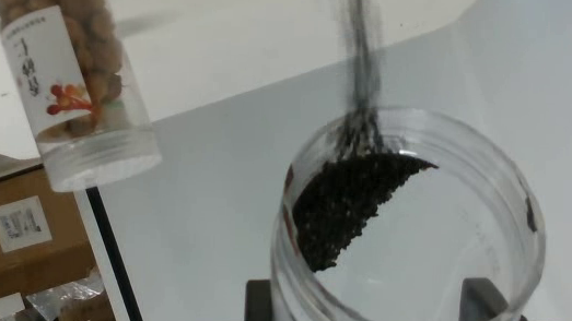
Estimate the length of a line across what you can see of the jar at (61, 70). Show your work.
True size ≈ 6.0 cm
Edges: (18, 85), (122, 49)
Size in pixels = √((122 − 18)² + (85 − 49)²) = 110 px
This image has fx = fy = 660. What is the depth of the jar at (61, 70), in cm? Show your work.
Distance from the camera = focal length × true size ÷ size in pixels = 660 × 6.0 ÷ 110 = 36.0 cm
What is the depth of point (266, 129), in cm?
101.3
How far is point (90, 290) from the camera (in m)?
1.477
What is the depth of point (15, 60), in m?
0.357
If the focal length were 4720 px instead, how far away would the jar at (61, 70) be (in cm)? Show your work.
Distance from the camera = focal length × true size ÷ size in pixels = 4720 × 6.0 ÷ 110 = 257.5 cm
